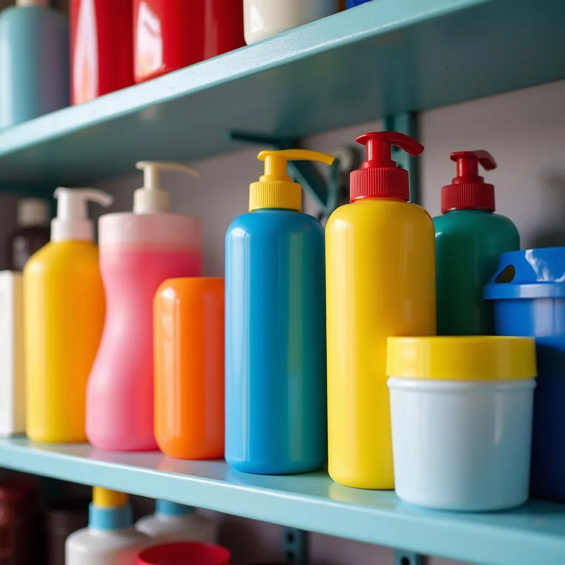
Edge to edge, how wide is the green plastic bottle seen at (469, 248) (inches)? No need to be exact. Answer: ~2 inches
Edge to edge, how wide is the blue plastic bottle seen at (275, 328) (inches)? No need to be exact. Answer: ~3 inches
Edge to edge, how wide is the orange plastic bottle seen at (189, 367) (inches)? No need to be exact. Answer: ~2 inches
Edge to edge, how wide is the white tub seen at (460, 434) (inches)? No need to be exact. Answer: ~4 inches
